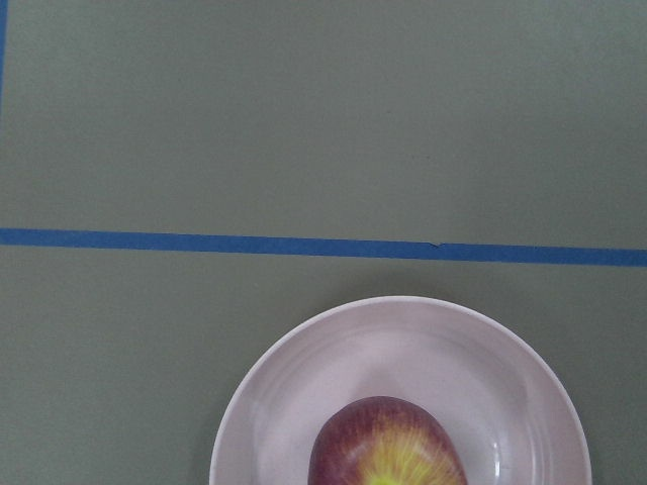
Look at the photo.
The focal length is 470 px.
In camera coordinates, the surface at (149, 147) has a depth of 280 mm.
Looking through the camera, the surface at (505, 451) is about 265 mm away.
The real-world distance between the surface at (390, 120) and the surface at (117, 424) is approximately 242 mm.
